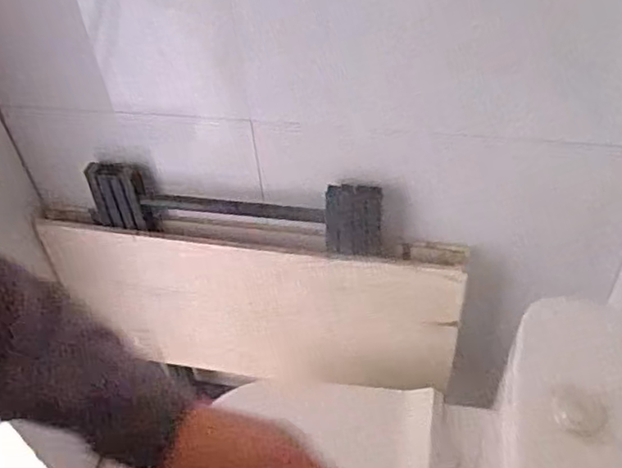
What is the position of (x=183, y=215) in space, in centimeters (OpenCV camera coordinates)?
(-22.2, -3.3, 111.4)

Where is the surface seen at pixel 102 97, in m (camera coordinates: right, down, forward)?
(-0.339, -0.222, 1.035)

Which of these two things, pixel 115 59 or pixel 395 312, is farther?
pixel 395 312

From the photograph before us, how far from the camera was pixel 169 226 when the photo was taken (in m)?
1.135

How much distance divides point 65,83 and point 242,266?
41.9 centimetres

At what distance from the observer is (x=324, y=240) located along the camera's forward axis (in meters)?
1.072

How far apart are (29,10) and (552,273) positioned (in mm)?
893

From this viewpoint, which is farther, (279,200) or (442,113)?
(279,200)

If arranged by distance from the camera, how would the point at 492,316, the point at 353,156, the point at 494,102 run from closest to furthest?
the point at 494,102, the point at 353,156, the point at 492,316

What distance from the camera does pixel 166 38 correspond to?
943 mm

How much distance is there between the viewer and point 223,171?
105.7cm

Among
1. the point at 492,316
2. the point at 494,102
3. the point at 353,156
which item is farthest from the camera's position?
the point at 492,316

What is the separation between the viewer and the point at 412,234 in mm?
1037

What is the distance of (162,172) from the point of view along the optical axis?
3.560 ft

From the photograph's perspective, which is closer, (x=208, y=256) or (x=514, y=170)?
(x=514, y=170)

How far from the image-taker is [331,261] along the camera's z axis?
42.73 inches

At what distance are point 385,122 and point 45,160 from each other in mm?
602

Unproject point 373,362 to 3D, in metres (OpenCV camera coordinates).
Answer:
(0.116, 0.239, 1.185)

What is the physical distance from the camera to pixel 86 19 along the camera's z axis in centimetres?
94.8

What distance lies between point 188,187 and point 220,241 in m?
0.109

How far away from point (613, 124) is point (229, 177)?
0.580 meters

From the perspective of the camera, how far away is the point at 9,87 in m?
1.041

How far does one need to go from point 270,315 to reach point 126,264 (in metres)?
0.284
